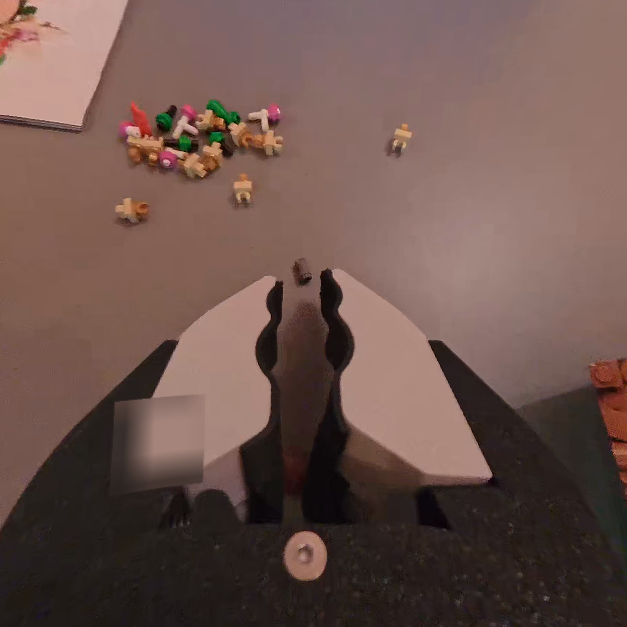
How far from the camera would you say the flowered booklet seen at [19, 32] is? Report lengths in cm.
Roughly 18.6 cm.
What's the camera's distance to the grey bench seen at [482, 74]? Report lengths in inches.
Roughly 7.5 in.
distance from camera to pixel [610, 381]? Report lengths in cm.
Roughly 11.2 cm.
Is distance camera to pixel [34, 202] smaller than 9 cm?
No.
